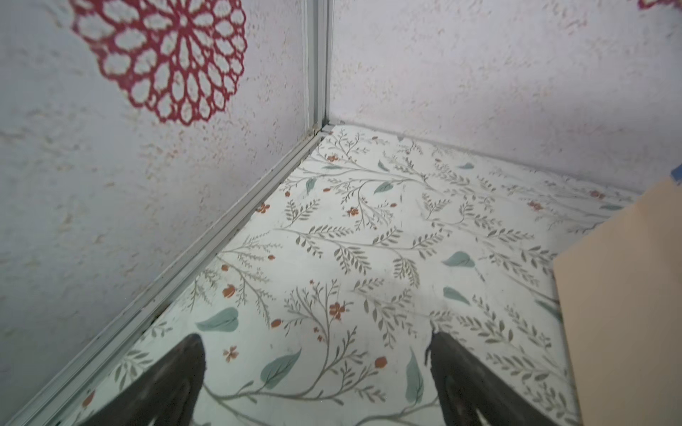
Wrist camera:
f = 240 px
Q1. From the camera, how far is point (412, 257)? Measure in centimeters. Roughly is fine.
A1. Depth: 23 centimeters.

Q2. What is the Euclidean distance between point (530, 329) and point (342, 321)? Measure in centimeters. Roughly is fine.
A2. Around 15 centimeters, point to point.

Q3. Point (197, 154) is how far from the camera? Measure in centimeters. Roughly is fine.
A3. It's about 27 centimeters away.

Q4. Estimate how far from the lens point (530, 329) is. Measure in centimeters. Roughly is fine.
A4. The camera is 19 centimeters from point (530, 329).

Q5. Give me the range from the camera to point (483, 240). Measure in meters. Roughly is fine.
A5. It's roughly 0.25 meters from the lens.

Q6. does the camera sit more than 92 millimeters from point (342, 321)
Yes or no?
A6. Yes

